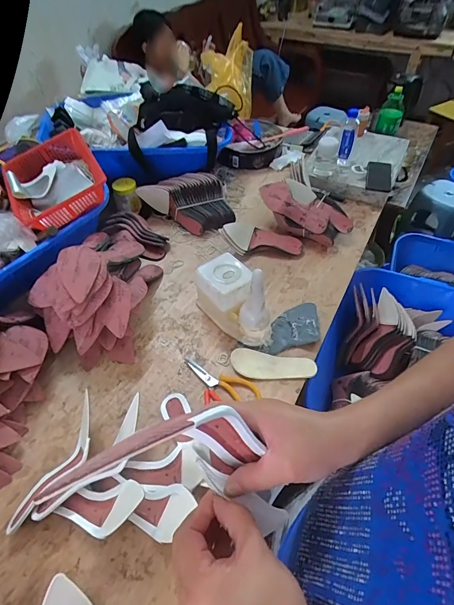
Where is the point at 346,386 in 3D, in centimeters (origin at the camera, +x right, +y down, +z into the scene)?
(31.8, 22.4, 93.6)

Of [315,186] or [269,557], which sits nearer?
[269,557]

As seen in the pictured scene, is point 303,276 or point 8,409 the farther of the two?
point 303,276

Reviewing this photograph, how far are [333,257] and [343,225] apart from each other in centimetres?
10.7

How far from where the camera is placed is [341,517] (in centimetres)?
27.8

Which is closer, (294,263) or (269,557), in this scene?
(269,557)

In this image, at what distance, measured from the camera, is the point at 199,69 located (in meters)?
1.930

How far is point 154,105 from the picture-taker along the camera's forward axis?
44.52 inches

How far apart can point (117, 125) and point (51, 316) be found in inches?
28.30

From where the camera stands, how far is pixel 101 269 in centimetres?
72.3

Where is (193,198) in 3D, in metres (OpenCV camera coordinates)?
(-0.107, -0.335, 1.129)

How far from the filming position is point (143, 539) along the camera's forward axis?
22.38 inches

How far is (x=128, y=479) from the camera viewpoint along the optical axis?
598 mm

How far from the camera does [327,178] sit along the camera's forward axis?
1.177m

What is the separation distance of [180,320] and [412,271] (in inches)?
50.30

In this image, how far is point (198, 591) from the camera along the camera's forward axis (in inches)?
8.79

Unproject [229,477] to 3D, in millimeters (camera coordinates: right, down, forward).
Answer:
(2, 146, 294)

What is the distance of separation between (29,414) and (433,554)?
0.737 metres

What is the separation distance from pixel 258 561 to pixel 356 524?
7.7 cm

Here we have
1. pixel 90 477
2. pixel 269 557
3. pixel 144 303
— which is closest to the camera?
pixel 269 557

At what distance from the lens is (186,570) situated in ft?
0.771

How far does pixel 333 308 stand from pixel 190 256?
0.427 metres

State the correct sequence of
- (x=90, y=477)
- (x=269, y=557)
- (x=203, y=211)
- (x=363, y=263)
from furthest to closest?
(x=363, y=263), (x=203, y=211), (x=90, y=477), (x=269, y=557)
